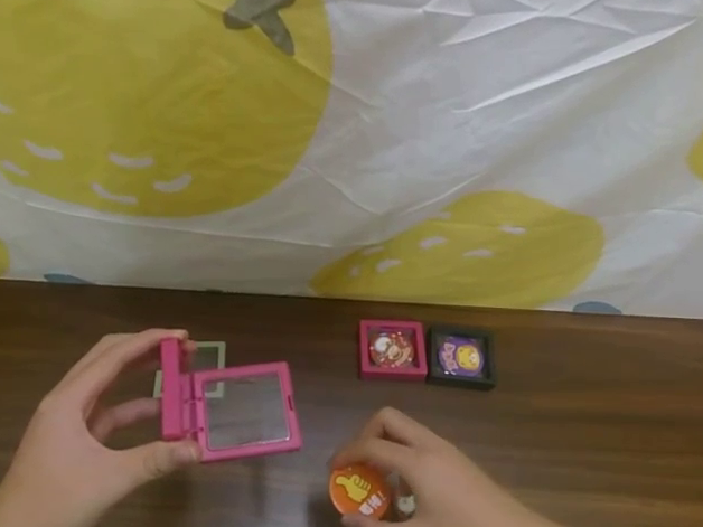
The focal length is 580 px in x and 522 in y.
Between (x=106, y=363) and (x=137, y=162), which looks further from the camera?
(x=137, y=162)

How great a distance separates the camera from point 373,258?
0.585 metres

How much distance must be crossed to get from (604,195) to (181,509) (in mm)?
485

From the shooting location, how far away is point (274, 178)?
43.3 centimetres

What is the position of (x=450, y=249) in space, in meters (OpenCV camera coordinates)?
(0.096, -0.015, 0.572)

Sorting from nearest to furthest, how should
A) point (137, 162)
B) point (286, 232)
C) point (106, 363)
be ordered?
point (106, 363)
point (137, 162)
point (286, 232)

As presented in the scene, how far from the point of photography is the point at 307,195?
45.2 centimetres

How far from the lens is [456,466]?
1.313ft

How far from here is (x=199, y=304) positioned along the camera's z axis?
69.0 centimetres

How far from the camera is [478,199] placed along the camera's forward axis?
49.4 cm

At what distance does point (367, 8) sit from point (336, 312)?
1.367ft

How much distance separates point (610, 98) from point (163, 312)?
1.726 ft

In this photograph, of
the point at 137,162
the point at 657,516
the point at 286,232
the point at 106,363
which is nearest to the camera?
the point at 106,363

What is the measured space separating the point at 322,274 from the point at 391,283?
0.263 feet

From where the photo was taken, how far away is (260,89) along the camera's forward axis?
0.353 m

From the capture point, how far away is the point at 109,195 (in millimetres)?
447

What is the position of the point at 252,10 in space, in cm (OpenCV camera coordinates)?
(-5.4, -15.3, 30.6)

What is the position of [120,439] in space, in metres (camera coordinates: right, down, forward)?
(-0.158, 0.133, 0.386)

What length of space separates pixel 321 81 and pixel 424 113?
0.079m

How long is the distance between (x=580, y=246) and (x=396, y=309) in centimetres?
20.9

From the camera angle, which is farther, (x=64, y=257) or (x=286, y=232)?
(x=64, y=257)

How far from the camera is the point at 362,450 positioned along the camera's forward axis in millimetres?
440
